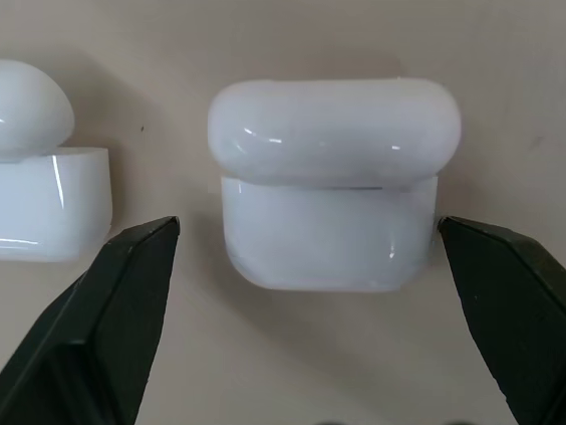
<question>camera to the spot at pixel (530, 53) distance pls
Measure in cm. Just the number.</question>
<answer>9.2</answer>
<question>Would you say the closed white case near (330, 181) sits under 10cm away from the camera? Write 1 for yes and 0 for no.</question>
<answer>1</answer>
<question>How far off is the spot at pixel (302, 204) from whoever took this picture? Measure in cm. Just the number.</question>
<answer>8.7</answer>
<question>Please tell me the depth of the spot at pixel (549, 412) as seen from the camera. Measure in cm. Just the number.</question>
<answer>6.6</answer>
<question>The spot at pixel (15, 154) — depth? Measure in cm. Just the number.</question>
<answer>8.4</answer>
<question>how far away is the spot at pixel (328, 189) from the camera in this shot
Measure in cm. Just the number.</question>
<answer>8.5</answer>
